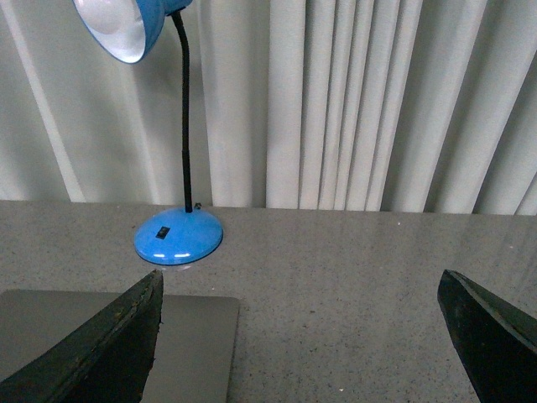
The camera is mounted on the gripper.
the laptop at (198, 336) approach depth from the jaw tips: 17.3 cm
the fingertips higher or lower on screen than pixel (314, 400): higher
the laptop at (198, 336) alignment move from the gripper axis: 8.8 cm to the left / 24.4 cm down
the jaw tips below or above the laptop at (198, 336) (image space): above
